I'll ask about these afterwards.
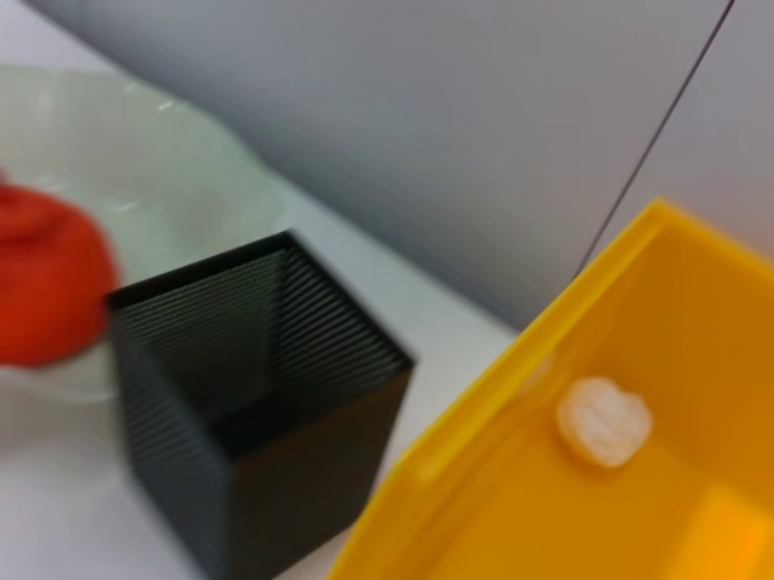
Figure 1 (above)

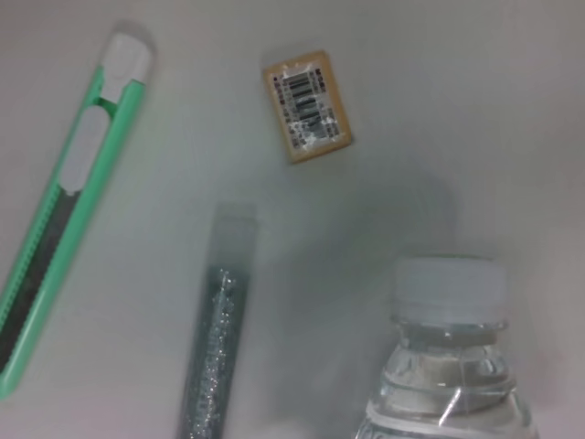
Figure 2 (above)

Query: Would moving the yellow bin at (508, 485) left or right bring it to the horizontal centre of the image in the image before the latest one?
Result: Left
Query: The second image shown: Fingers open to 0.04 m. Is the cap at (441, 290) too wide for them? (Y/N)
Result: N
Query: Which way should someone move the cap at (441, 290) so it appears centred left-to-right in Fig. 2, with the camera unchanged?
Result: Left
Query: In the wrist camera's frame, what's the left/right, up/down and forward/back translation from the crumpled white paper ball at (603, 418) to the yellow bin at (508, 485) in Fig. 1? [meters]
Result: Left 0.047 m, down 0.027 m, back 0.015 m
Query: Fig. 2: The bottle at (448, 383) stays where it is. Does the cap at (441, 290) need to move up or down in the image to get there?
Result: Down
